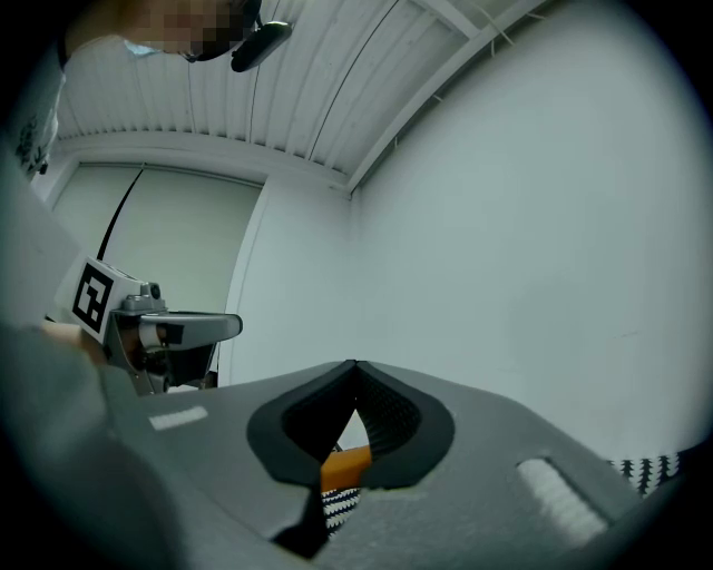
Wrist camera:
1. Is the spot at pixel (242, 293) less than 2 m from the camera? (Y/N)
Y
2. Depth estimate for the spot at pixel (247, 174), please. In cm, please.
Somewhere near 139.7 cm.
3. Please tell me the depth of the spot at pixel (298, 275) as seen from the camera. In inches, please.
Depth: 55.0 in.
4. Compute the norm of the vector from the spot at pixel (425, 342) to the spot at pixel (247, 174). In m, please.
Roughly 2.159 m in a straight line.
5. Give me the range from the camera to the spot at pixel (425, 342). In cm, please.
It's roughly 77.2 cm from the lens.
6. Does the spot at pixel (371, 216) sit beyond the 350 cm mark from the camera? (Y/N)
N
